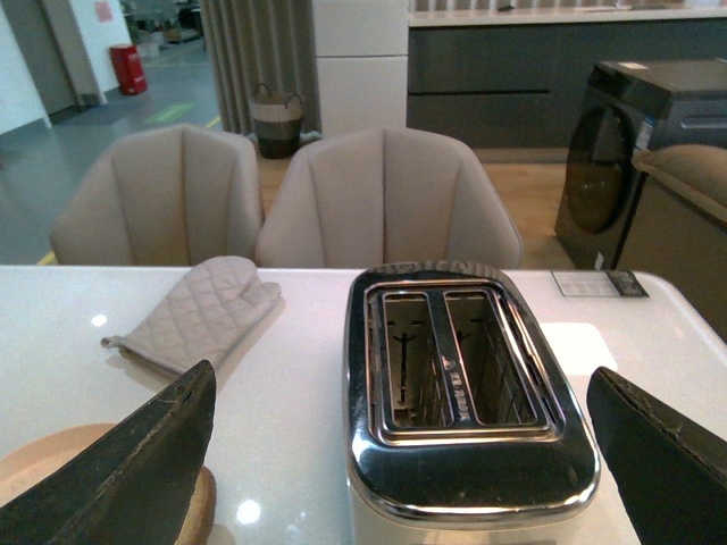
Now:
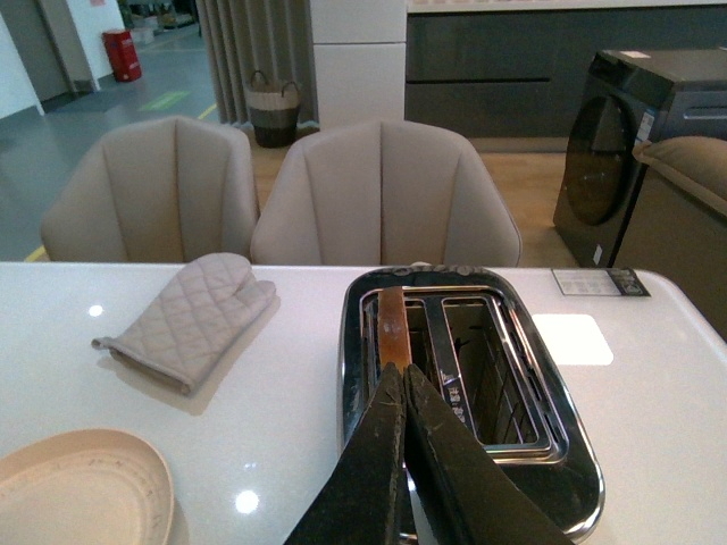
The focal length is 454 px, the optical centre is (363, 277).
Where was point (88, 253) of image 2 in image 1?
[96, 258]
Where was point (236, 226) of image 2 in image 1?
[242, 231]
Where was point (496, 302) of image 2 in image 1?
[497, 295]
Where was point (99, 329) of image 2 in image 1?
[108, 329]
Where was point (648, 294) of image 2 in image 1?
[646, 295]
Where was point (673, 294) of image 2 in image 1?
[671, 295]
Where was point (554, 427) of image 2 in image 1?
[552, 409]
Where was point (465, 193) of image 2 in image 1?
[466, 198]
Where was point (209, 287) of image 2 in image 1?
[216, 289]
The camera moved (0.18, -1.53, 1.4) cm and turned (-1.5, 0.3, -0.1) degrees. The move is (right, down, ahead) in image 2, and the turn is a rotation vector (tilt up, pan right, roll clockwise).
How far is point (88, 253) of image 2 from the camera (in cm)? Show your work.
In image 1: (96, 258)
Lens distortion: small
Without the rotation = (96, 258) rotated by (1.5, -0.3, 0.1) degrees = (92, 246)
Disparity in y = 246 − 253 = -7 px, too small to triangulate
Estimated depth ≈ 94.5 cm
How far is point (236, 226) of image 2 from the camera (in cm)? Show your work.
In image 1: (242, 231)
Lens distortion: small
Without the rotation = (242, 231) rotated by (1.5, -0.3, 0.1) degrees = (239, 219)
Disparity in y = 219 − 226 = -7 px, too small to triangulate
Estimated depth ≈ 86.6 cm
